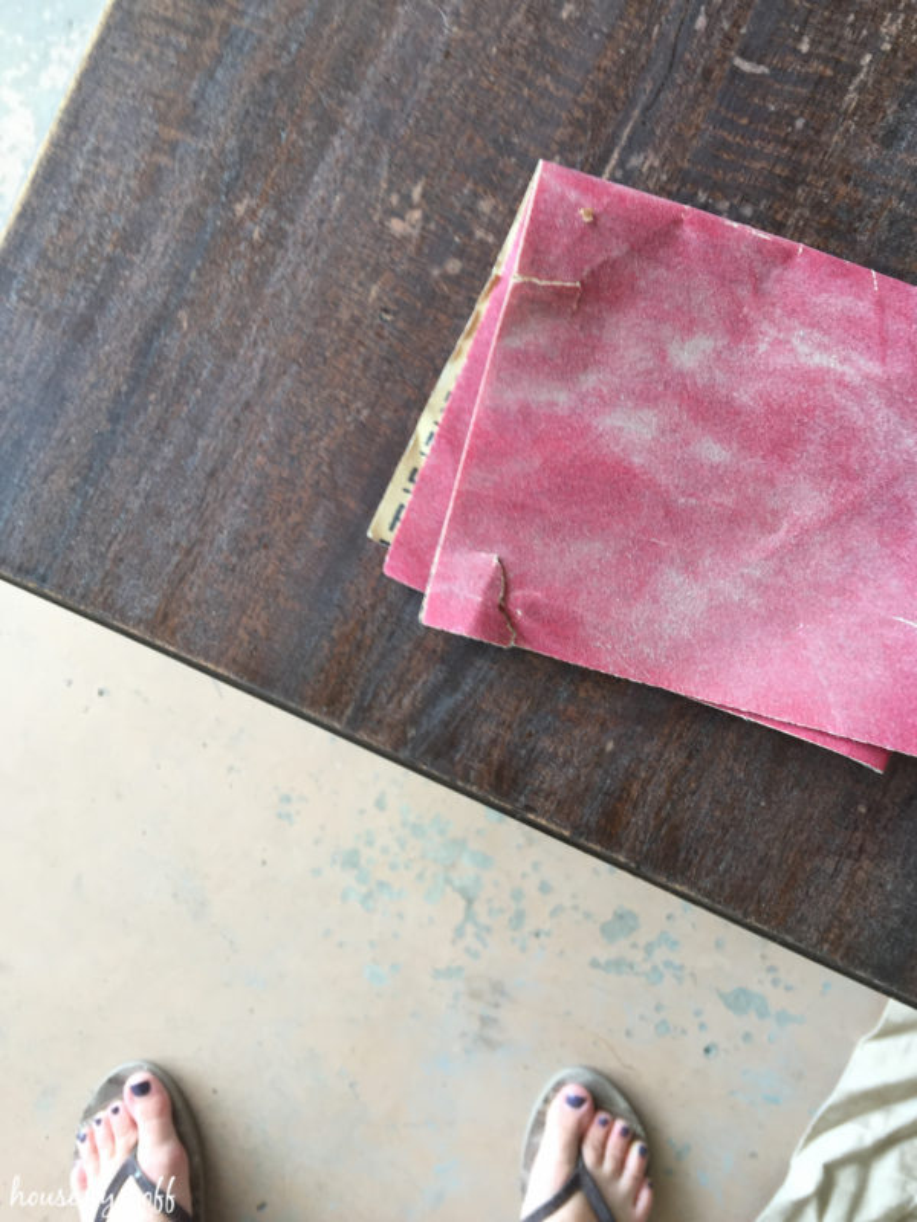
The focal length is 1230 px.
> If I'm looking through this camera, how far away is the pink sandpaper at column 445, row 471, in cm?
About 35.4 centimeters
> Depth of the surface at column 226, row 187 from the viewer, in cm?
About 35.8 centimeters
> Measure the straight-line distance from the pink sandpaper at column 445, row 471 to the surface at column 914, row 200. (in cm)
About 15.4 centimeters
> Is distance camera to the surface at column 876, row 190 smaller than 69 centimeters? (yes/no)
Yes
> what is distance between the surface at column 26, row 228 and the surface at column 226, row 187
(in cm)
About 6.1 centimeters
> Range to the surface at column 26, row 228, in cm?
About 36.2 centimeters
